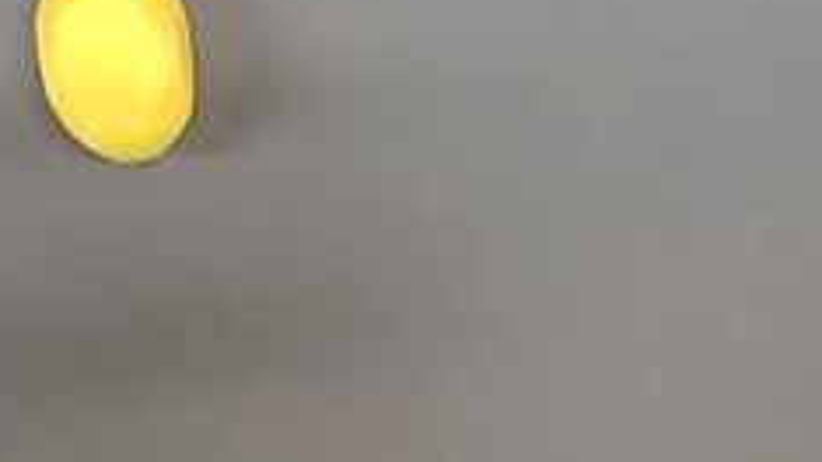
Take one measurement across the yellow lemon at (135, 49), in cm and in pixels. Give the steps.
True span ≈ 6.1 cm
Endpoints: (38, 60), (191, 43)
Span in the image = √((191 − 38)² + (60 − 43)²) = 154 px
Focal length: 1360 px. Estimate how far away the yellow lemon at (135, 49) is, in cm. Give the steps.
Depth = focal length × true span ÷ span in the image = 1360 × 6.1 ÷ 154 = 53.9 cm
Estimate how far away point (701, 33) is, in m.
0.577
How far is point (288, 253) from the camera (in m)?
0.601
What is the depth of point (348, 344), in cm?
60.9
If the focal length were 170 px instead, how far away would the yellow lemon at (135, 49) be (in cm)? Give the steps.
Depth = focal length × true span ÷ span in the image = 170 × 6.1 ÷ 154 = 6.7 cm
